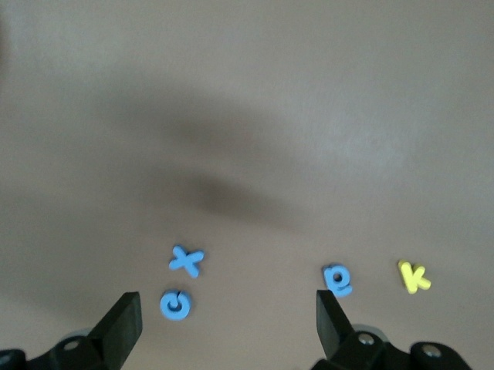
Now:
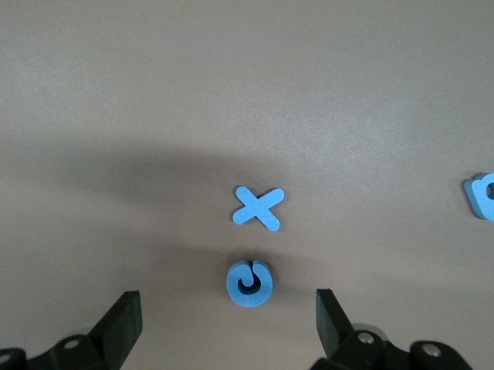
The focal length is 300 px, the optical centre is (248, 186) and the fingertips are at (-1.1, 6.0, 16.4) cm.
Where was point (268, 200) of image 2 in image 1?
[193, 257]
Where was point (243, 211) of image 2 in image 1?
[176, 261]
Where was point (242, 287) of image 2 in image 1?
[170, 307]
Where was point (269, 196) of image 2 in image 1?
[194, 255]
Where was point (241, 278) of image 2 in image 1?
[170, 301]
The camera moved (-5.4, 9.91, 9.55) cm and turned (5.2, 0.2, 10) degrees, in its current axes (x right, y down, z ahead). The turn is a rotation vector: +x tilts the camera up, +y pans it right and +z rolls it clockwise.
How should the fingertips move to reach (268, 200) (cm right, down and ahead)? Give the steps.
Same point in image 1: (193, 257)
Lens distortion: small
With the camera's turn undone = (193, 257) rotated by (-5.2, -0.2, -10) degrees = (206, 295)
Shift in y = 295 − 200 = 95 px
Pixels from centre = 295 − 186 = 109 px
Depth = (focal length × move down − pixels from centre × move ahead) ÷ shift = (300 × 9.91 − 109 × 9.55) ÷ 95 = (2973 − 1040.95) ÷ 95 = 1932.05 ÷ 95 = 20.3 cm
Right of the camera = (x − centre x) × depth ÷ focal length = (268 − 248) × 20.3 ÷ 300 = 1.4 cm
Down from the camera = (y − centre y) × depth ÷ focal length = (200 − 186) × 20.3 ÷ 300 = 0.9 cm
From the fingertips = (right, down, depth) − fingertips = (1.4, 0.9, 20.3) − (-1.1, 6.0, 16.4) = (2.5, -5.1, 3.9) cm
Between the fingers? no
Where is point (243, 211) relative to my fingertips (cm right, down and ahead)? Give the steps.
Same point in image 1: (176, 261)
Lens distortion: small
With the camera's turn undone = (176, 261) rotated by (-5.2, -0.2, -10) degrees = (190, 303)
Shift in y = 303 − 211 = 92 px
Pixels from centre = 303 − 186 = 117 px
Depth = (focal length × move down − pixels from centre × move ahead) ÷ shift = (300 × 9.91 − 117 × 9.55) ÷ 92 = (2973 − 1117.35) ÷ 92 = 1855.65 ÷ 92 = 20.2 cm
Right of the camera = (x − centre x) × depth ÷ focal length = (243 − 248) × 20.2 ÷ 300 = -0.3 cm
Down from the camera = (y − centre y) × depth ÷ focal length = (211 − 186) × 20.2 ÷ 300 = 1.7 cm
From the fingertips = (right, down, depth) − fingertips = (-0.3, 1.7, 20.2) − (-1.1, 6.0, 16.4) = (0.8, -4.3, 3.8) cm
Between the fingers? no
